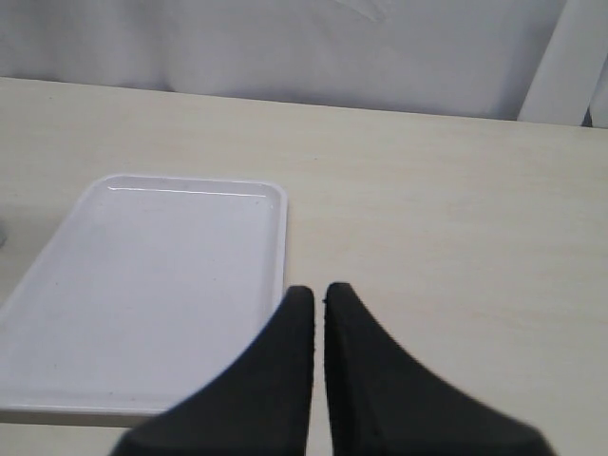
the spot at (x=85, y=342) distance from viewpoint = 331 millimeters
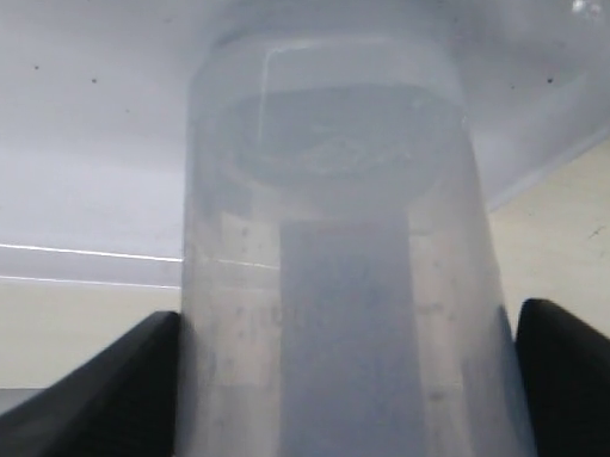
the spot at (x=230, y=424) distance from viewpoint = 96 millimeters
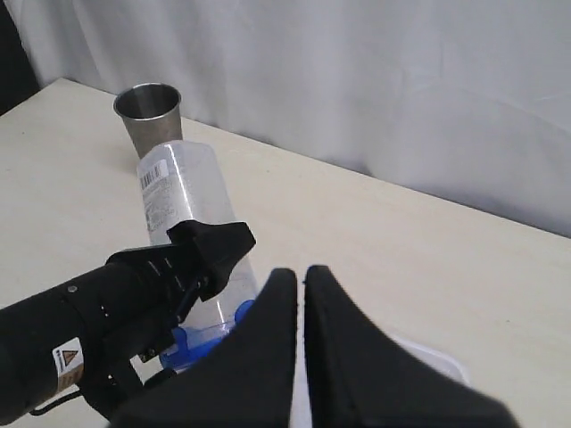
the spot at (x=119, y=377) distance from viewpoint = 240 millimeters
